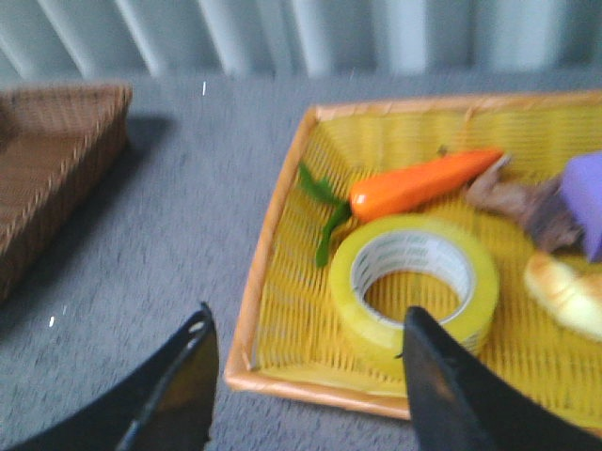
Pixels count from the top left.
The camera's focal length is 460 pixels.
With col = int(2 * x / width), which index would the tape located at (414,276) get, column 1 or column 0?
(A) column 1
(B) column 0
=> (A)
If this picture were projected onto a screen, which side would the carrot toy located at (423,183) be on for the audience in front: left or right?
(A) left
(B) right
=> (B)
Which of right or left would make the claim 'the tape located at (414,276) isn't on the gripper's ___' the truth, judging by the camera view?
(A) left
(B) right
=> (A)
